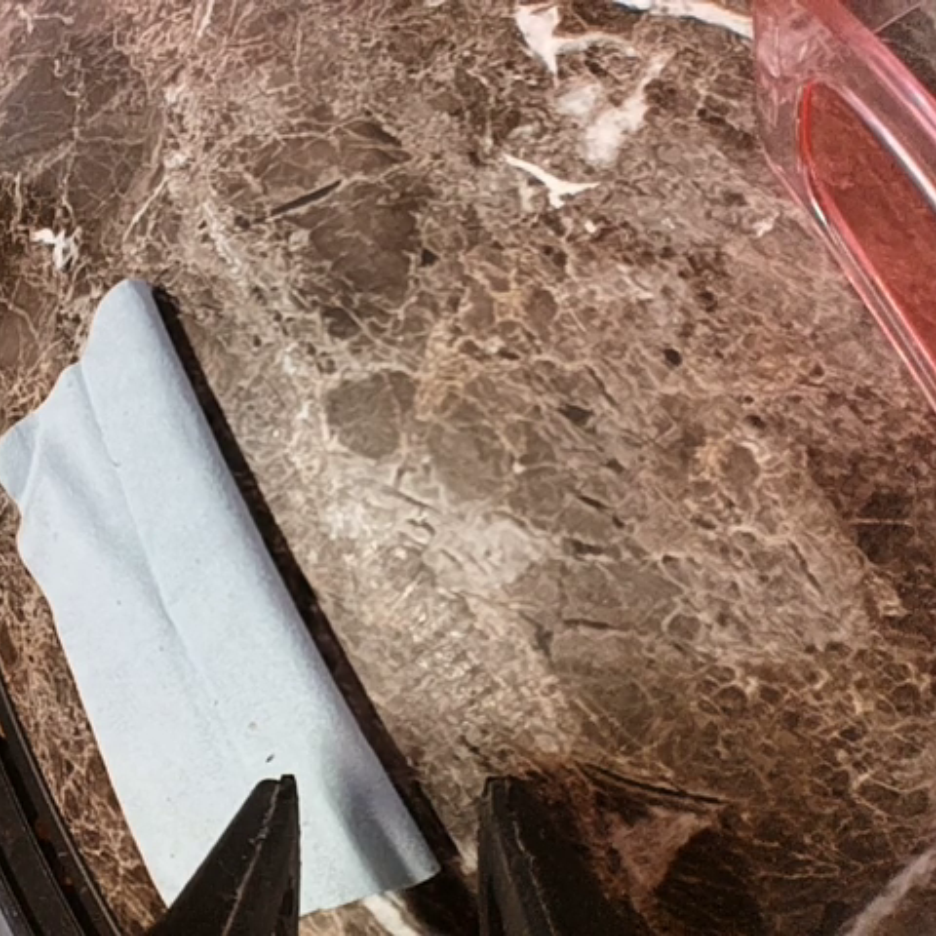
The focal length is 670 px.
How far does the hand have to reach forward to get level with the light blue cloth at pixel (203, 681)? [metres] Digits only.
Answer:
0.030
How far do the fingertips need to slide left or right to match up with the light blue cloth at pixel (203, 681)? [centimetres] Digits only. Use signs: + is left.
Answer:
+3.6
